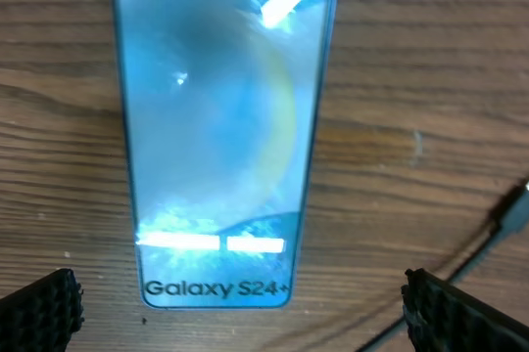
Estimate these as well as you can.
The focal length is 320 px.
How far do the fingertips need to slide left or right to match up with the phone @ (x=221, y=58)? Answer in a sentence.
The side-to-side move that centers the gripper on the phone is 4 mm to the left.

How big a vertical shift, in the tool frame, aims the gripper at the phone? Answer in a sentence.
Aligning the fingers with the phone, as seen in the wrist camera, takes a vertical move of 60 mm up.

The phone: how far in front of the fingers, along the direction the hand points? Answer in a sentence.
Ignoring sideways offset, the phone is ahead of the fingertips along the tool axis by 50 mm.

